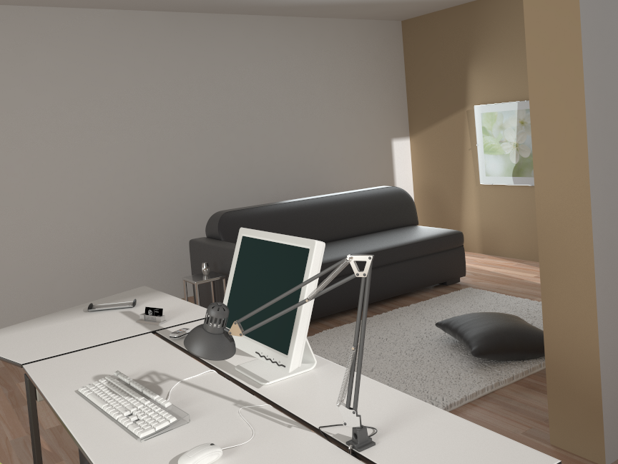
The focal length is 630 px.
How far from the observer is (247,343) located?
2.03 meters

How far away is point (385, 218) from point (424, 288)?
0.74 meters

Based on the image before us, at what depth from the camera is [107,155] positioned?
211 inches

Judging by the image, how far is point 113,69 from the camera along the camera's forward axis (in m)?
5.31

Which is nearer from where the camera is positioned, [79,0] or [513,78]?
[79,0]

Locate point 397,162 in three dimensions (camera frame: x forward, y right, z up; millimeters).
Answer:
(7259, 1022, 808)

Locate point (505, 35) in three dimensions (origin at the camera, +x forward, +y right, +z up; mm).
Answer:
(6023, 1920, 1914)

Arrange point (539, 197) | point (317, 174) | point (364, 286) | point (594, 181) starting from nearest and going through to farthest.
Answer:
point (364, 286) < point (594, 181) < point (539, 197) < point (317, 174)

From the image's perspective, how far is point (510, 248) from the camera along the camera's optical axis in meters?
6.44

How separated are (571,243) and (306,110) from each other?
4231 millimetres

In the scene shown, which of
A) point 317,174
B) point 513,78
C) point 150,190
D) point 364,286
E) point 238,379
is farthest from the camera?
point 317,174

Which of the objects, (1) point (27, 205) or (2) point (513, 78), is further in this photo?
(2) point (513, 78)

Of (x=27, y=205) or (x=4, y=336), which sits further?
(x=27, y=205)

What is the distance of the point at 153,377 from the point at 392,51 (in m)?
5.80

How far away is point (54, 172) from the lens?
5.12 m

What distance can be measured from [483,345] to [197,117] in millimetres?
3403

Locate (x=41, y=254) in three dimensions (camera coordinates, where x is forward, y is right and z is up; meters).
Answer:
(5.14, -2.18, -0.18)

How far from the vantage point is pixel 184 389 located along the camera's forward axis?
1967 millimetres

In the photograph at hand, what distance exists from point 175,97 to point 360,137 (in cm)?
220

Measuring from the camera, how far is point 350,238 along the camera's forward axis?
18.2ft

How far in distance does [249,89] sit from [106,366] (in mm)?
4289

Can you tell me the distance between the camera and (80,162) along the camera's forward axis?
17.2 ft

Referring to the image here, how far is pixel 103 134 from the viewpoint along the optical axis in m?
5.32
